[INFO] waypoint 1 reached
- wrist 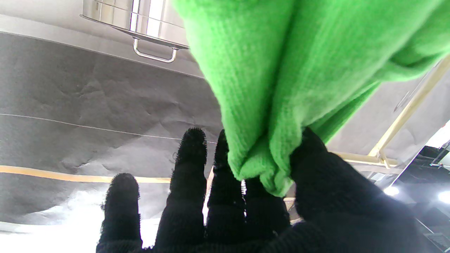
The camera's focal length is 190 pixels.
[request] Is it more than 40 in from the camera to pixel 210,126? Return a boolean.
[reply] false
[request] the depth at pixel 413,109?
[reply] approx. 13.0 in
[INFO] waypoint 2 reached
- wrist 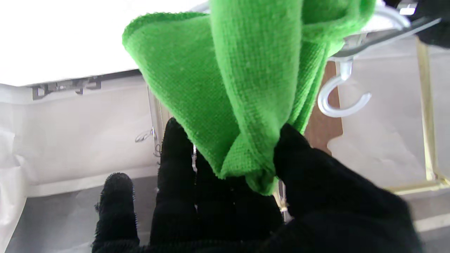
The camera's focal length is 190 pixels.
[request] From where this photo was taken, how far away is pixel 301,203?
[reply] approx. 2.6 in
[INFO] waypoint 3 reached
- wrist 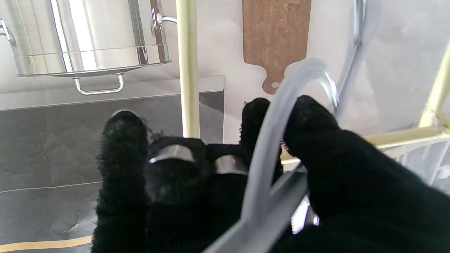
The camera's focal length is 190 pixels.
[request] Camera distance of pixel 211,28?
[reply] approx. 14.6 in
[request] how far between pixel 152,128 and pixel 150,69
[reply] approx. 4.7 in
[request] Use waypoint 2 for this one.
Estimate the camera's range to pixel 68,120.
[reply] approx. 22.1 in
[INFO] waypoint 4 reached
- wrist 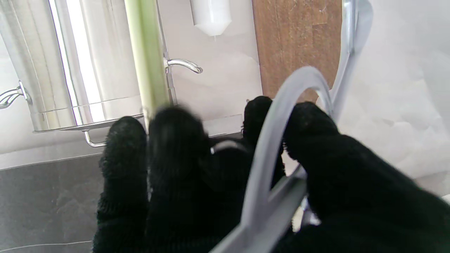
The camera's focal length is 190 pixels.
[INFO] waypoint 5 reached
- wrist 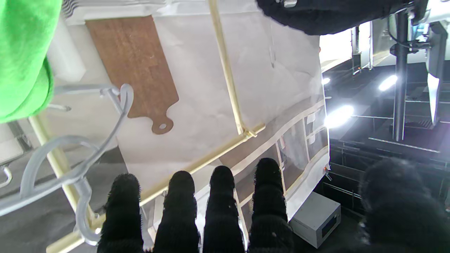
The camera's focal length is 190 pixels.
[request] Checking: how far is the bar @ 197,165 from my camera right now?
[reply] approx. 12.5 in
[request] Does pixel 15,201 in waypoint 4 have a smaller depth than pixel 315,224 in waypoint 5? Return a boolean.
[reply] true
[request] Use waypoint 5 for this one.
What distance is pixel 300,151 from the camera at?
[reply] approx. 41.5 in
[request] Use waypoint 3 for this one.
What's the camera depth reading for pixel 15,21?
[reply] approx. 12.9 in
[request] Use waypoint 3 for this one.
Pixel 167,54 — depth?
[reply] approx. 14.6 in
